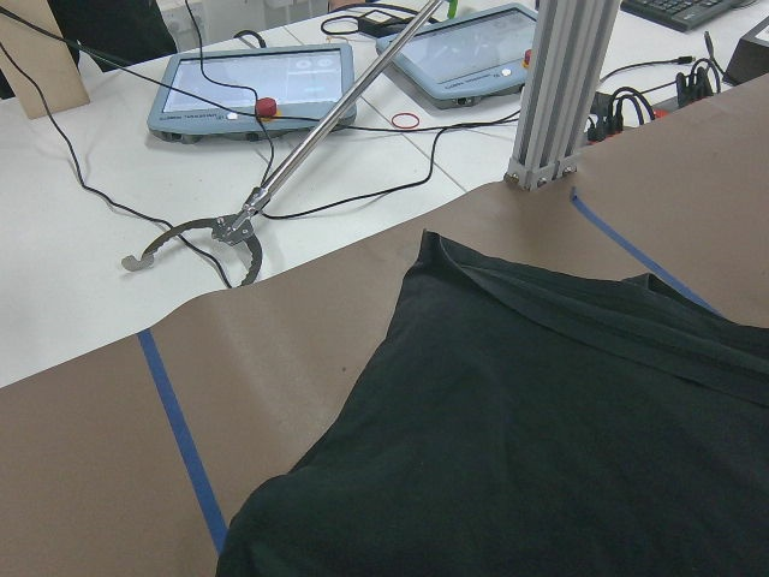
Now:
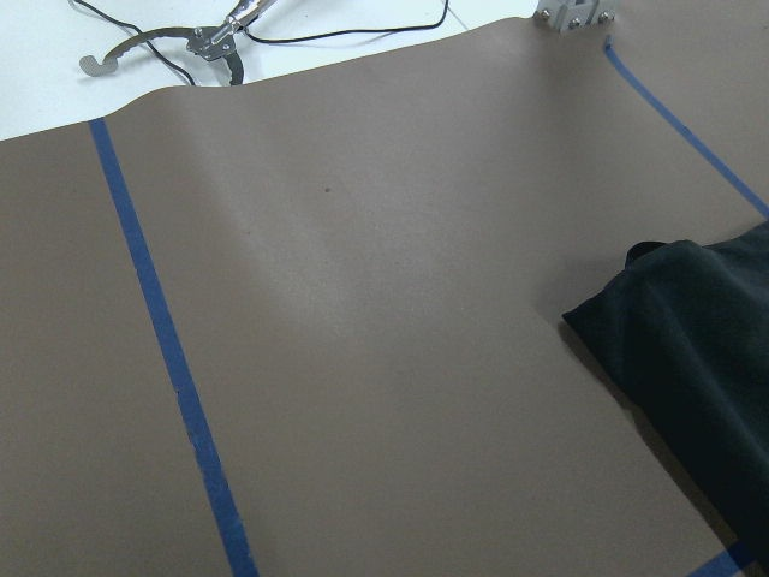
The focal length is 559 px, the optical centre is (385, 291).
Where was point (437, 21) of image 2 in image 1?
[425, 177]
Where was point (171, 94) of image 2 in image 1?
[204, 301]
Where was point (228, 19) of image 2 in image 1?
[245, 206]
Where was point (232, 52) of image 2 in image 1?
[251, 235]
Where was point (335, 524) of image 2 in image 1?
out of view
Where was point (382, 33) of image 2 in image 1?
[377, 195]
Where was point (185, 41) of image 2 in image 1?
[210, 230]
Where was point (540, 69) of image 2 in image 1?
[516, 227]
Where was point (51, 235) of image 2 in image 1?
[114, 445]
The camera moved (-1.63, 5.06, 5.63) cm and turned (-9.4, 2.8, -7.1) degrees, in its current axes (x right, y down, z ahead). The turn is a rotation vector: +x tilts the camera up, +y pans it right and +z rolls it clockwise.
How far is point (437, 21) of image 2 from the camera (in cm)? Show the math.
Same point in image 1: (425, 177)
Lens distortion: small
Without the rotation = (425, 177) rotated by (9.4, -2.8, 7.1) degrees = (419, 82)
Parallax in y = 82 - 21 = 61 px
Pixels from centre = 82 - 291 = -209 px
Depth = (focal length * move down - pixels from centre * move ahead) / parallax = (559 * 5.06 - (-209) * 5.63) / 61 = (2828.54 - (-1176.67)) / 61 = 4005.21 / 61 = 65.7 cm
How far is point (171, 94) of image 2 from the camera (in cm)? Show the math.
Same point in image 1: (204, 301)
Lens distortion: small
Without the rotation = (204, 301) rotated by (9.4, -2.8, 7.1) degrees = (176, 183)
Parallax in y = 183 - 94 = 89 px
Pixels from centre = 183 - 291 = -108 px
Depth = (focal length * move down - pixels from centre * move ahead) / parallax = (559 * 5.06 - (-108) * 5.63) / 89 = (2828.54 - (-608.04)) / 89 = 3436.58 / 89 = 38.6 cm
